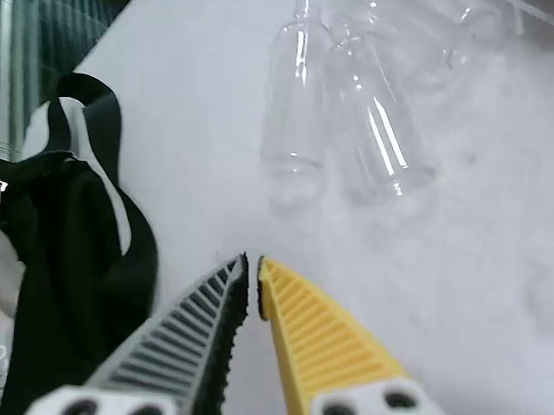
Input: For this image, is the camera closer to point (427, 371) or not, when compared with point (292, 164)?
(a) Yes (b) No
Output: a
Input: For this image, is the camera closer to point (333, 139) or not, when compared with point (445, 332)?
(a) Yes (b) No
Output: b
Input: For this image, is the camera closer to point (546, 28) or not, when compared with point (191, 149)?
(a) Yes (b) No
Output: a
